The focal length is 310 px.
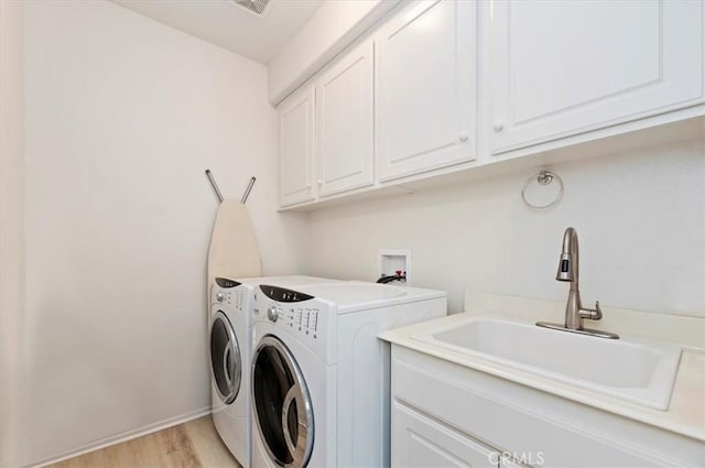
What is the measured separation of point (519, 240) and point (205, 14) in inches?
87.3

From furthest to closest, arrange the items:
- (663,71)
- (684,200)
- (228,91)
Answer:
(228,91)
(684,200)
(663,71)

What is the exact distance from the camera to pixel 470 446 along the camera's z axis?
87 cm

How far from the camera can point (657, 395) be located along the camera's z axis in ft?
2.15

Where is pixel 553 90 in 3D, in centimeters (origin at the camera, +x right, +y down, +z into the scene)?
(64, -45, 100)

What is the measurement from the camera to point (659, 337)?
3.30 ft

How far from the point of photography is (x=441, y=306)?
1443 mm

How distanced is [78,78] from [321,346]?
203cm

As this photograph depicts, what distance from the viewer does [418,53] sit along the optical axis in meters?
1.38

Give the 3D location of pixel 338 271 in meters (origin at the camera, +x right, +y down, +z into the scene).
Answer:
(-0.10, 0.28, 2.34)

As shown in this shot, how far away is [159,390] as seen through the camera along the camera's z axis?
1.99m

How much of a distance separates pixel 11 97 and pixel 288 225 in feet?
5.41

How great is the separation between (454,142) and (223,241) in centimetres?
165

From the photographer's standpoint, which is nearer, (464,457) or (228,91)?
(464,457)

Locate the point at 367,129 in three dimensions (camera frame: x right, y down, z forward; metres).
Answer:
(0.08, -0.55, 1.64)

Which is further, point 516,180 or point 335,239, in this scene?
point 335,239

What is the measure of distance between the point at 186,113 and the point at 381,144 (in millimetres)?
1432

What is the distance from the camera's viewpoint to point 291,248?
262cm

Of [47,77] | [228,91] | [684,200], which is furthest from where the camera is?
[228,91]

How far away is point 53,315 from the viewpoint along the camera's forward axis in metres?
1.68

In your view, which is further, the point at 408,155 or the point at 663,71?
the point at 408,155

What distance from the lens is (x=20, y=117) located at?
155 centimetres

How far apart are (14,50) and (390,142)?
5.89 feet
